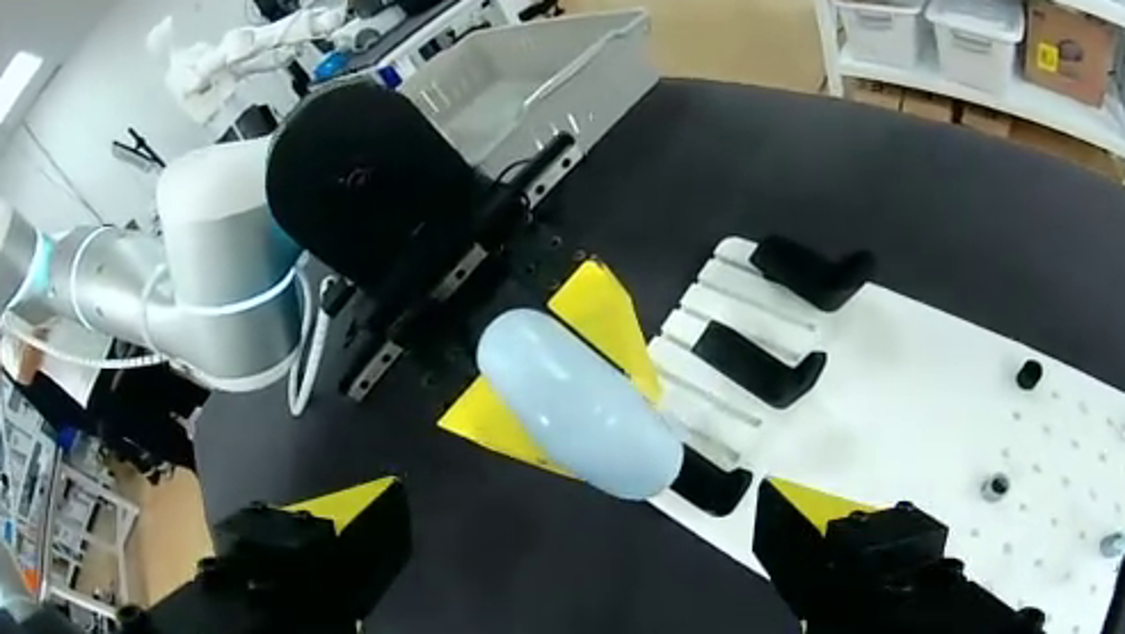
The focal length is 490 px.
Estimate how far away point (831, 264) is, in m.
0.220
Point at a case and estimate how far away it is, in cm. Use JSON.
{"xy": [577, 399], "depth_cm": 9.9}
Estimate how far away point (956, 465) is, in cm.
16.4
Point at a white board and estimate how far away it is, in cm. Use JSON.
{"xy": [922, 426], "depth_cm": 18.2}
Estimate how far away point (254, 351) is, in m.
0.280
